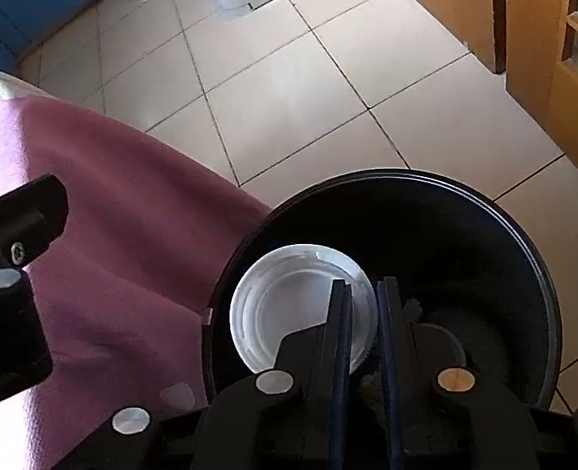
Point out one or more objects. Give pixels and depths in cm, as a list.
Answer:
- white lid (287, 304): 13.6 cm

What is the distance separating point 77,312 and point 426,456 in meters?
0.173

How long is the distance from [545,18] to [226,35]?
842mm

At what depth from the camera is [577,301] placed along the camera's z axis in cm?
60.6

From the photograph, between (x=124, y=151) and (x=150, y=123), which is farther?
(x=150, y=123)

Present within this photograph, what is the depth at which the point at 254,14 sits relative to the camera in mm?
1124

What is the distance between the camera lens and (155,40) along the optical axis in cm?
125.1

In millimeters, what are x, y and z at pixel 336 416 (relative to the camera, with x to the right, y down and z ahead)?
(7, 33, 78)

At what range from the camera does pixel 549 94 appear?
0.619 metres

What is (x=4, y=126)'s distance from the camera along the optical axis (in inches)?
9.33

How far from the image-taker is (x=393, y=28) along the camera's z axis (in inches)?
36.62

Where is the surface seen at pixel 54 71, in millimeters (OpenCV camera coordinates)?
(-862, -541, 1436)

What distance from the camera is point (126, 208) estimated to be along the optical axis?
1.025 feet

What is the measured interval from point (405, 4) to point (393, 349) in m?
1.040

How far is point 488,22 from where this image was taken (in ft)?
2.229

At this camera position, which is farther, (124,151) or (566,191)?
(566,191)

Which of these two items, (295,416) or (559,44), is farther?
(559,44)

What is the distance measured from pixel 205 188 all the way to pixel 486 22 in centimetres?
57.9
